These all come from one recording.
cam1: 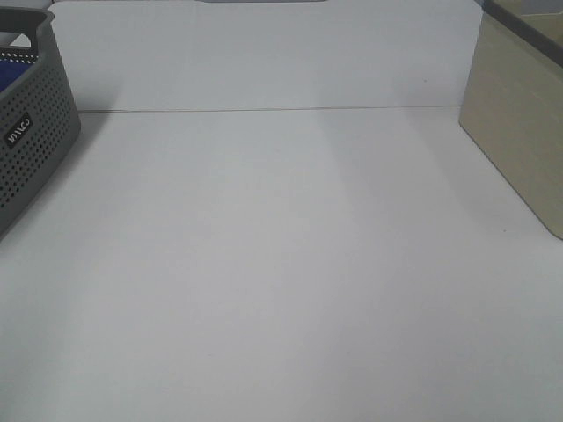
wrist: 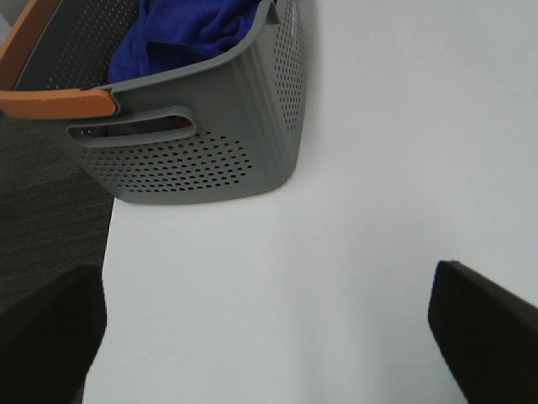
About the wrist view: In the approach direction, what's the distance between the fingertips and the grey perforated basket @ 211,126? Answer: 254 mm
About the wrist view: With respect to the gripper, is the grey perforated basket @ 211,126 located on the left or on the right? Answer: Left
